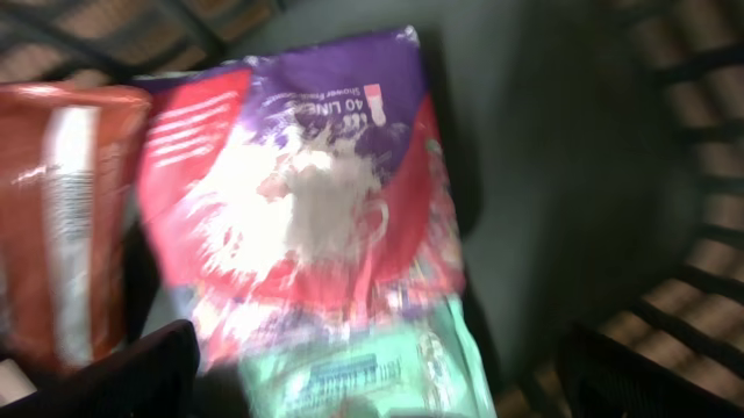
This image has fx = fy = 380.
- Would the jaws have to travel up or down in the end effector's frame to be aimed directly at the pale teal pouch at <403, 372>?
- down
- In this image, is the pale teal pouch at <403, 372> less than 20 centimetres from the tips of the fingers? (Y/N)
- Y
